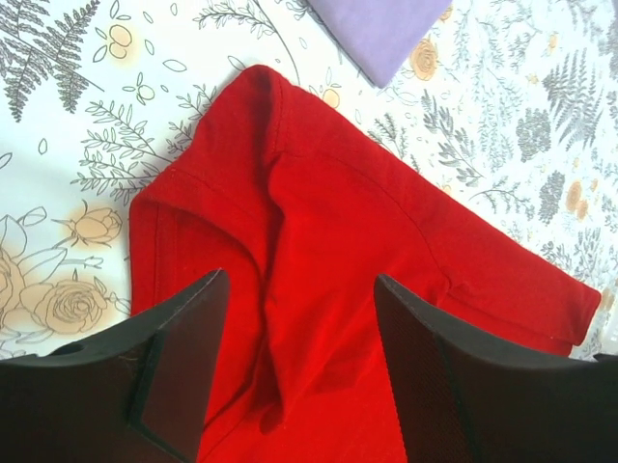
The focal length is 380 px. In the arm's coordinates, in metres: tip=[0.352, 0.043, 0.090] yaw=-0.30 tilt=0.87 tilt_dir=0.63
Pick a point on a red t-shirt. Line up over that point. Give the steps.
Red t-shirt: pixel (282, 197)
Spot straight below the gripper: (225, 245)
Error right in the image ≈ 0.030 m
Error up in the image ≈ 0.025 m
Image right, in the arm's axes = (cos(yaw), sin(yaw)) = (cos(-0.30), sin(-0.30)) = (0.955, -0.296)
Image up, in the arm's axes = (-sin(yaw), cos(yaw)) = (0.296, 0.955)
Move = error right × image right + error up × image up = 0.030 × (0.955, -0.296) + 0.025 × (0.296, 0.955) = (0.036, 0.015) m
Goal = tip + move = (0.352, 0.043) + (0.036, 0.015) = (0.388, 0.058) m
Length of the move = √(0.036² + 0.015²) = 0.039 m
Already lined up (within 0.02 m)? 0.039 ≥ 0.02, so no
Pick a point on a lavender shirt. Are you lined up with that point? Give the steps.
Lavender shirt: pixel (379, 33)
Spot straight below the gripper: (225, 245)
Error right in the image ≈ 0.096 m
Error up in the image ≈ 0.117 m
Image right, in the arm's axes = (cos(yaw), sin(yaw)) = (cos(-0.30), sin(-0.30)) = (0.955, -0.296)
Image up, in the arm's axes = (-sin(yaw), cos(yaw)) = (0.296, 0.955)
Move = error right × image right + error up × image up = 0.096 × (0.955, -0.296) + 0.117 × (0.296, 0.955) = (0.126, 0.083) m
Goal = tip + move = (0.352, 0.043) + (0.126, 0.083) = (0.478, 0.126) m
Length of the move = √(0.126² + 0.083²) = 0.151 m
Lined up (within 0.02 m)? 0.151 ≥ 0.02, so no
